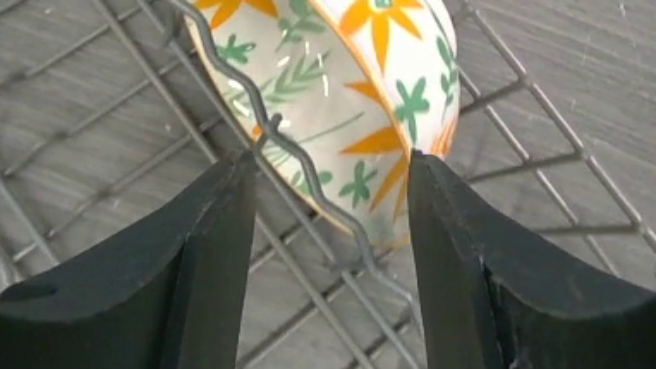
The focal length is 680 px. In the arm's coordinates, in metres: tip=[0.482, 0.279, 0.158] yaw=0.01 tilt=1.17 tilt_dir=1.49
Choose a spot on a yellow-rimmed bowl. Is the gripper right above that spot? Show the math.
Yellow-rimmed bowl: pixel (335, 26)
Going straight down, the gripper lands at: (269, 221)
Gap right in the image ~ 0.002 m
Gap up in the image ~ 0.037 m
Image right, in the arm's axes = (cos(yaw), sin(yaw)) = (cos(0.01), sin(0.01)) = (1.000, 0.010)
Image up, in the arm's axes = (-sin(yaw), cos(yaw)) = (-0.010, 1.000)
Move = gap right * image right + gap up * image up = 0.002 * (1.000, 0.010) + 0.037 * (-0.010, 1.000) = (0.002, 0.037) m
Target = tip + move = (0.482, 0.279) + (0.002, 0.037) = (0.484, 0.316) m
Distance to move = sqrt(0.002**2 + 0.037**2) = 0.037 m
Lined up (within 0.02 m)? 0.037 >= 0.02, so no
